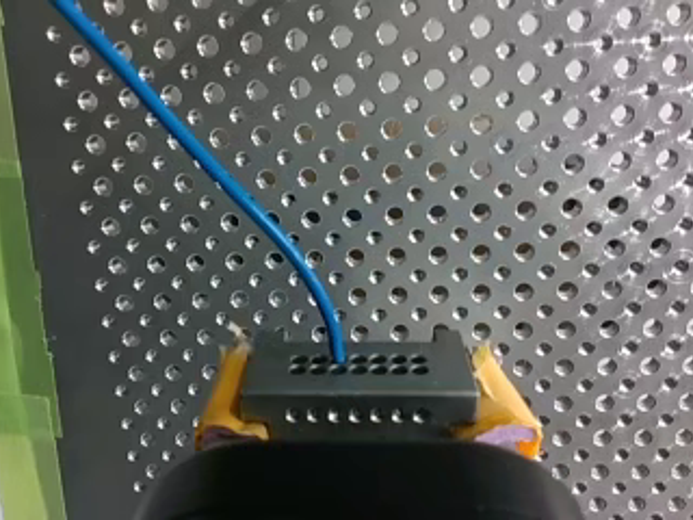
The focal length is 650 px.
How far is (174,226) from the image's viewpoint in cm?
32.0

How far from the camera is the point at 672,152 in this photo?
11.45 inches

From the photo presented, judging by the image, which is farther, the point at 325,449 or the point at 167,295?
the point at 167,295

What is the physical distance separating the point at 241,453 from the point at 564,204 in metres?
0.255

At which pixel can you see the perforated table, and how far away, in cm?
(585,217), 30.1 cm

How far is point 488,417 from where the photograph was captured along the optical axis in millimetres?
113

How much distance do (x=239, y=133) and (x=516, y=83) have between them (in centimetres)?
12.6

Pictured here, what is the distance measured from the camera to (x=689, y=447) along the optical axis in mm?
330

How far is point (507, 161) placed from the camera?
297mm

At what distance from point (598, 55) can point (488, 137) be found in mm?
56

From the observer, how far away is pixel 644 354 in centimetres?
31.8

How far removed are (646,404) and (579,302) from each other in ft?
0.221

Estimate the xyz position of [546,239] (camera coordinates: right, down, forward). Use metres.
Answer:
(0.094, -0.010, 0.306)

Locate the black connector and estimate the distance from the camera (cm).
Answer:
(360,375), 11.5 cm

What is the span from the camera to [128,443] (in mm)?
359

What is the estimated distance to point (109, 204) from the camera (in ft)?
1.050

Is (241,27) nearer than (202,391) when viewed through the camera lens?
Yes

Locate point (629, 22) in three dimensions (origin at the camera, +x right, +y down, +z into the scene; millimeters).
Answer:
(118, -99, 277)

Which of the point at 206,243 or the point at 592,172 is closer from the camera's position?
the point at 592,172

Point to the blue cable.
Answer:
(211,163)
